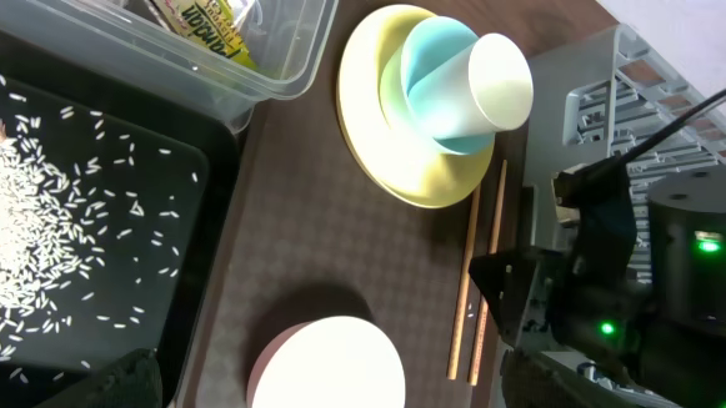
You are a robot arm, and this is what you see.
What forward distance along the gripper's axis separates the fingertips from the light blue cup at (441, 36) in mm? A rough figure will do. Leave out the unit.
322
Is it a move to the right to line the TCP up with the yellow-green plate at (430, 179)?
yes
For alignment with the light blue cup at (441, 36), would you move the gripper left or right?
right
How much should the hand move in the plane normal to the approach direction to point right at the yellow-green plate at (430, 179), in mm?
96 right, then 57 down
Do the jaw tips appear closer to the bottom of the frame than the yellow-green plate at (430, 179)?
yes
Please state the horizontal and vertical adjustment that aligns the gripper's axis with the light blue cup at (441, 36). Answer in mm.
99 right, then 65 up
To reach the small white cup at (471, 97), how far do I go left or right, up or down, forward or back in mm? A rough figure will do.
105 right, then 26 up, then 238 forward
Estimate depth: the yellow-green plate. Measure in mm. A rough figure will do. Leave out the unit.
385
